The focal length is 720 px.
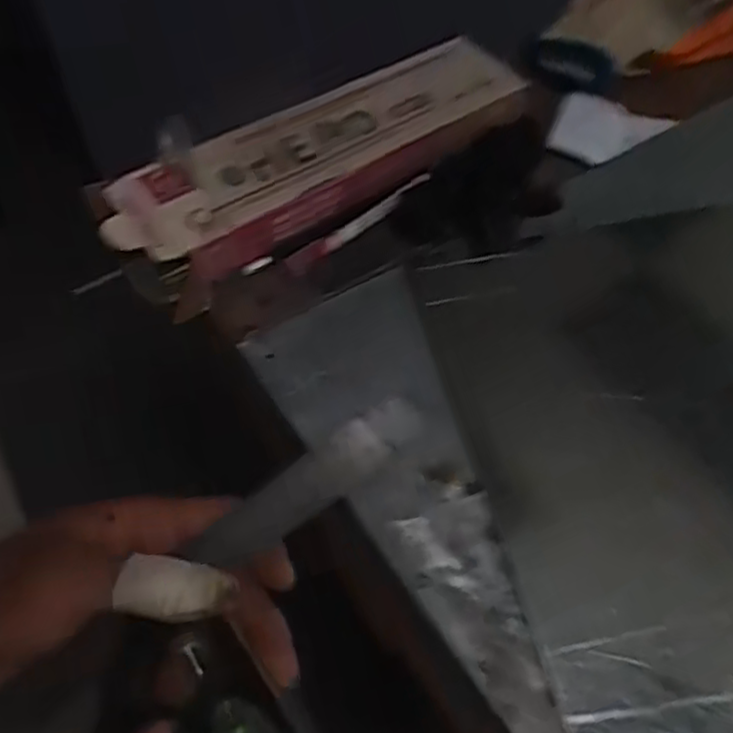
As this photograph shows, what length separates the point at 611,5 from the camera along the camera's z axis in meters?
0.643

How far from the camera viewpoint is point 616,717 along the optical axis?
0.313 metres

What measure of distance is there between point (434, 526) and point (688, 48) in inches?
19.45

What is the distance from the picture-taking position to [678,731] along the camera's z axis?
0.309 metres

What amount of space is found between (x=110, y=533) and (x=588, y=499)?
252 millimetres

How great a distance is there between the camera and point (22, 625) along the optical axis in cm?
27.1

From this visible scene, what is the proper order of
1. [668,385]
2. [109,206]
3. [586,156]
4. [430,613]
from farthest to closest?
[586,156]
[109,206]
[668,385]
[430,613]

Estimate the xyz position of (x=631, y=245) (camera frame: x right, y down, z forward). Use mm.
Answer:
(178, -81, 486)

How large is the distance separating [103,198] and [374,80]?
9.19 inches

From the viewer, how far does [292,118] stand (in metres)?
0.544

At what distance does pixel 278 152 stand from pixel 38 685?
0.378 meters

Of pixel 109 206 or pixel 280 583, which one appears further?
pixel 109 206

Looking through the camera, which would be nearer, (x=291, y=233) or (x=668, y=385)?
(x=668, y=385)

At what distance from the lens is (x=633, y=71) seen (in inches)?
24.01

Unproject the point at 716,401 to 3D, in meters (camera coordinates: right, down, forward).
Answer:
(0.206, 0.021, 0.425)

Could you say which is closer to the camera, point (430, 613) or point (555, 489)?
point (430, 613)

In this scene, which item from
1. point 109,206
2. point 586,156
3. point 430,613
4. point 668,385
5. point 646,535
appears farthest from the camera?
point 586,156

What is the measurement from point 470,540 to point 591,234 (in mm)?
244

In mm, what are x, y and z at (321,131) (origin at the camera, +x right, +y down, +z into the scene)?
(-33, -174, 541)

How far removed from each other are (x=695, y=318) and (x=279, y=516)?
11.63 inches

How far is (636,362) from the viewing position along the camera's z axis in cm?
44.2

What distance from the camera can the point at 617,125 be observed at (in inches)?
23.08

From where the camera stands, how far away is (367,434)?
31.9 centimetres
